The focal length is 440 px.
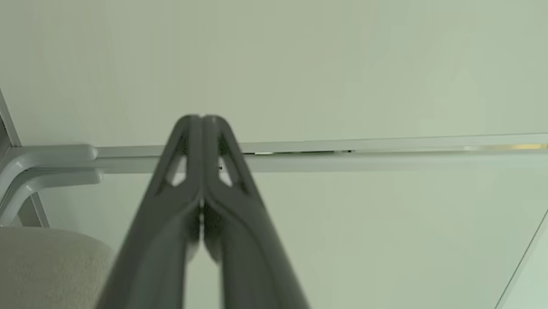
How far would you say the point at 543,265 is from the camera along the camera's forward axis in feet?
4.119

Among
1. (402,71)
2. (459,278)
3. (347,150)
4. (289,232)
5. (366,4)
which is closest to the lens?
(366,4)

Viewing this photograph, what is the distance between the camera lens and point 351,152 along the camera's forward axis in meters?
0.954

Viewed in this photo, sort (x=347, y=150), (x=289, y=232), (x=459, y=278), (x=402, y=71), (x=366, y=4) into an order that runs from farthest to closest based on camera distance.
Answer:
(x=459, y=278), (x=289, y=232), (x=347, y=150), (x=402, y=71), (x=366, y=4)

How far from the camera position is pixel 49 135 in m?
0.839

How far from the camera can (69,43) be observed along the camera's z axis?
715mm

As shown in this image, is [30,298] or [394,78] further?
[394,78]

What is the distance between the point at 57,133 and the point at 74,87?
4.92 inches

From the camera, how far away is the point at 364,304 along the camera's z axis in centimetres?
129.7

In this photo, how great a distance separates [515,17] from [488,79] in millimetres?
120

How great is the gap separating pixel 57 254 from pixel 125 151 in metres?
0.277

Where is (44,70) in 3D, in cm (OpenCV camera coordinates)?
(-41.7, -15.2, 74.2)

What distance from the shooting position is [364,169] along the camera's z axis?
977 millimetres

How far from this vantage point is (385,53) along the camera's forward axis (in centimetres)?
80.3

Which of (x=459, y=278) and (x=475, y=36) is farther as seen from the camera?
(x=459, y=278)

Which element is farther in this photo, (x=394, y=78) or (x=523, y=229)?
(x=523, y=229)

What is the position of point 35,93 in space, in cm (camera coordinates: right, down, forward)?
(-45.1, -11.3, 77.2)

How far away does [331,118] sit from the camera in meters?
0.887

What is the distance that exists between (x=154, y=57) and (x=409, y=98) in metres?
0.476

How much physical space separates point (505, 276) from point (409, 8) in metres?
0.823

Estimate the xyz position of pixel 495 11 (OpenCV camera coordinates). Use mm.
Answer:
(358, -236, 771)

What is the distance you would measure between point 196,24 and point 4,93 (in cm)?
40.0

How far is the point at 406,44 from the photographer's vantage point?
0.795m
